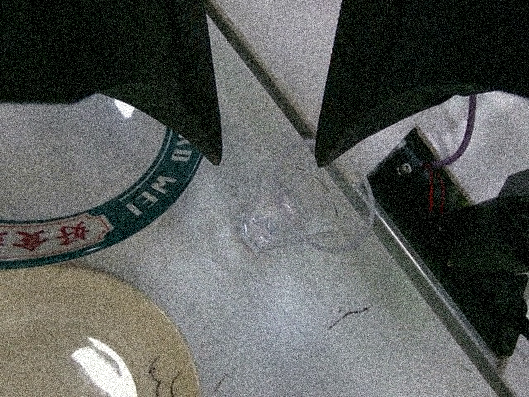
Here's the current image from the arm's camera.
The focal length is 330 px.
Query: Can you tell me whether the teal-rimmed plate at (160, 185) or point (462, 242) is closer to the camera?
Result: the teal-rimmed plate at (160, 185)
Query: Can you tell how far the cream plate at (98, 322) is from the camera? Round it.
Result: 6 inches
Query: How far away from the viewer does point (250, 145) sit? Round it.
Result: 10 inches
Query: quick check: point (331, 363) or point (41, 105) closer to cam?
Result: point (41, 105)
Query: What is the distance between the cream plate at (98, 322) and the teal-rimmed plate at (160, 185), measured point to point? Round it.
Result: 3 inches
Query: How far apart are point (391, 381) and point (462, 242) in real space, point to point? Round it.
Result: 5 inches
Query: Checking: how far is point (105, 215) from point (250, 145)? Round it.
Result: 5 inches
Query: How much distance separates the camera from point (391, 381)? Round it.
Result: 9 inches
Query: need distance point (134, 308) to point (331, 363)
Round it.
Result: 5 inches
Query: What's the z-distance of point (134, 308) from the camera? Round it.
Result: 7 inches
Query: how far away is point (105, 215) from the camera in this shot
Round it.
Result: 7 inches
